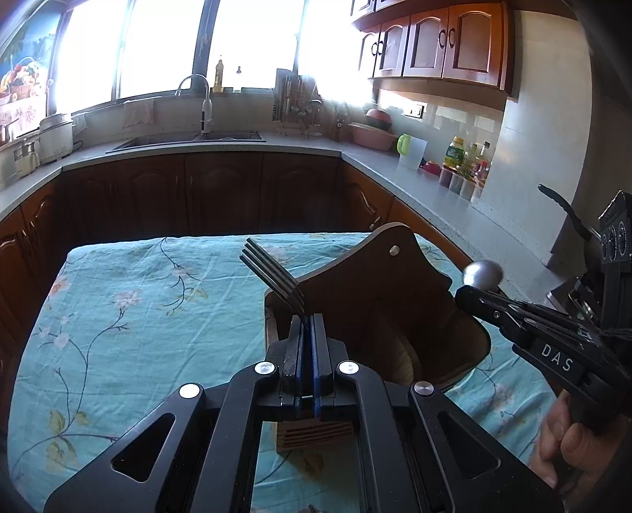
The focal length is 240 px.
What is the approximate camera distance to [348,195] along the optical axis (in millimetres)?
1001

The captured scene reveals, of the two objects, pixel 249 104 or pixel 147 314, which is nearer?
pixel 147 314

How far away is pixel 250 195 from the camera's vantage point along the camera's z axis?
1054 millimetres

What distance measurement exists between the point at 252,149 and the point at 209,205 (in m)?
0.316

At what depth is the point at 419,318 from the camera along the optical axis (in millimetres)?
168

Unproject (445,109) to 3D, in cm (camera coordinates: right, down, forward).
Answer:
(75.0, -80.1, 95.5)

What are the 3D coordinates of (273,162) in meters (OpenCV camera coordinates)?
(-0.134, -0.418, 0.994)

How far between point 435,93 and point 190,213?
1.395 m

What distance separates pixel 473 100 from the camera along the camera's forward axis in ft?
2.413

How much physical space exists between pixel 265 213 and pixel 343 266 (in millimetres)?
1029

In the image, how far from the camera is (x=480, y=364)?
0.817ft

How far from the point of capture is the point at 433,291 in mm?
160

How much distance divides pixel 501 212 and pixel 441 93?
759 mm

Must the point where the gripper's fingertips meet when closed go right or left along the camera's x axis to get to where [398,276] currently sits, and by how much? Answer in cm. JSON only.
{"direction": "right", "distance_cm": 5.9}

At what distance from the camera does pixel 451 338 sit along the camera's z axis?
148 millimetres

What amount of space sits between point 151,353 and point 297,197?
98.8 cm

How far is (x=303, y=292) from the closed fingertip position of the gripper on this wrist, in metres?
0.017

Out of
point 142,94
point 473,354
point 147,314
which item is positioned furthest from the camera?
point 142,94

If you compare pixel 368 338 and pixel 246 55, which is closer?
pixel 368 338

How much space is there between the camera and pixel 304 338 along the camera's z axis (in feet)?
0.338

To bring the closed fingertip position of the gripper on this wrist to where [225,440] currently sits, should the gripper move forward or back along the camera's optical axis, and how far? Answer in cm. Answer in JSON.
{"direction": "back", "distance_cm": 8.4}

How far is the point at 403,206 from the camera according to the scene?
66.5cm

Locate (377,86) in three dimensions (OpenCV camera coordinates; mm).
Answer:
(498, -1186, 1313)

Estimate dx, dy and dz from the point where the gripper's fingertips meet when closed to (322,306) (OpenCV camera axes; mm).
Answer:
(11, -8, 9)

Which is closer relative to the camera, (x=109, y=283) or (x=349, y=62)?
(x=109, y=283)

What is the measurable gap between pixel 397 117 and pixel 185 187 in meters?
1.350

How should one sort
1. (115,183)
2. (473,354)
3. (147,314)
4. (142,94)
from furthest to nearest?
1. (142,94)
2. (115,183)
3. (147,314)
4. (473,354)
